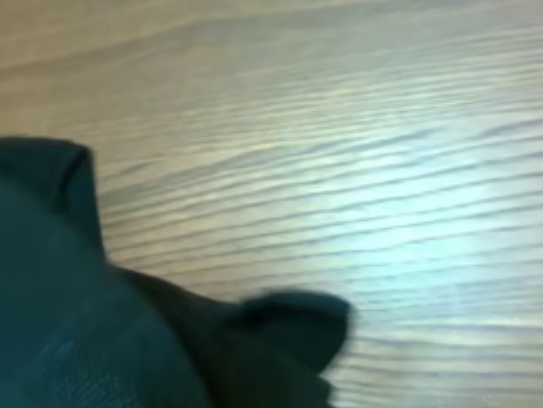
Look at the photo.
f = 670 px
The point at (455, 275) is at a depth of 0.422 meters.
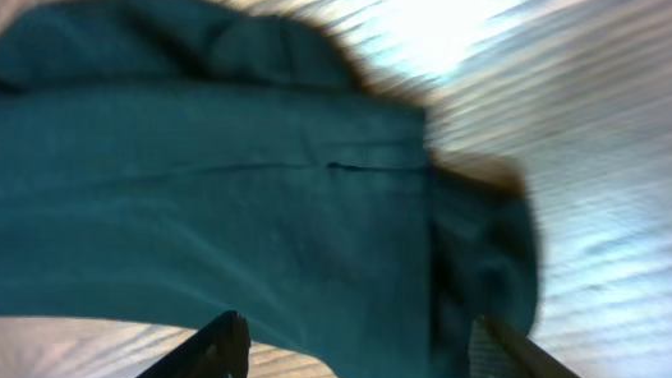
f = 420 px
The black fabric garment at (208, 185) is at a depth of 0.208 meters.
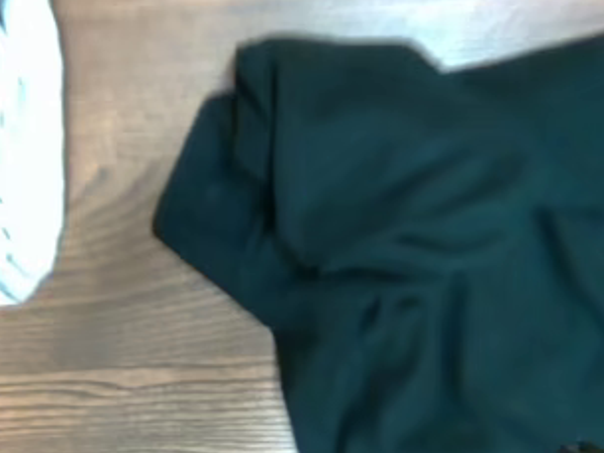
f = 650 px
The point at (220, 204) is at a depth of 0.366 meters.
